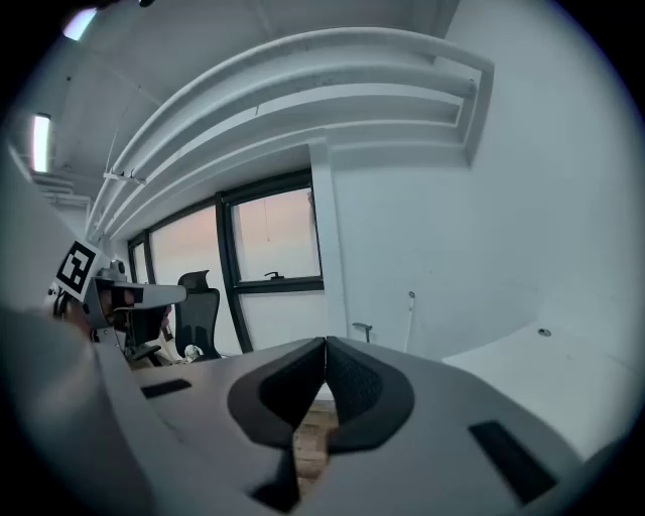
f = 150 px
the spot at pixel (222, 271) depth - 1.23 m.
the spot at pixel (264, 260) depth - 1.28 m.
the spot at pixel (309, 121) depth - 0.78 m.
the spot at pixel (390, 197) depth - 0.80 m.
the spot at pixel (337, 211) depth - 0.83 m.
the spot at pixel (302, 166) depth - 1.06 m.
